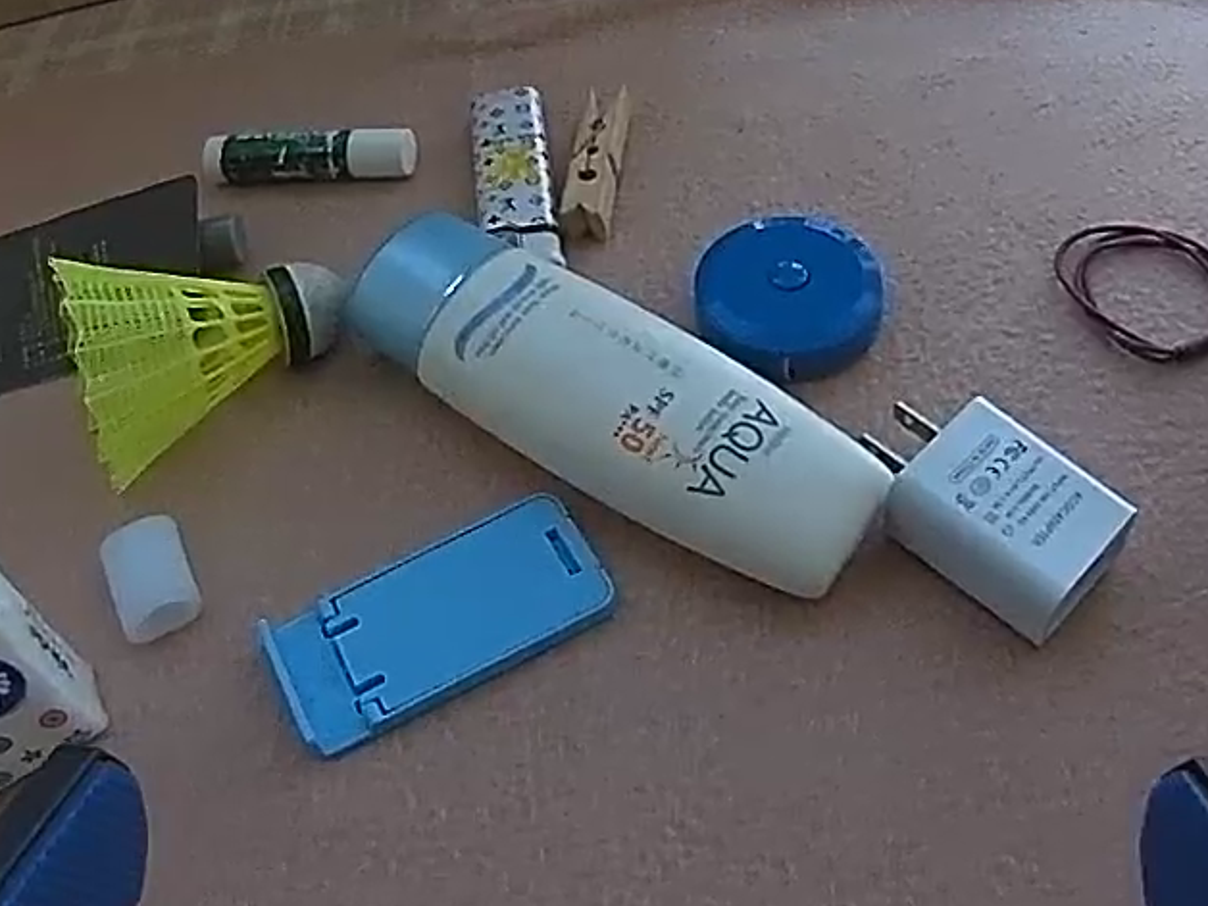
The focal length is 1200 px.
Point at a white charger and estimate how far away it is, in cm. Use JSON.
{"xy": [1012, 514], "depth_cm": 24.7}
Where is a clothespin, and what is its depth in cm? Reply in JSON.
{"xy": [597, 160], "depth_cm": 34.4}
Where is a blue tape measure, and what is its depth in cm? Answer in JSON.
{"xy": [789, 291], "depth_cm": 30.3}
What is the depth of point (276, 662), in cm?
25.6
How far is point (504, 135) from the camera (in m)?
0.36
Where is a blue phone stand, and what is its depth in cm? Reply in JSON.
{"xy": [435, 626], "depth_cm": 26.4}
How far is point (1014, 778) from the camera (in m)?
0.23
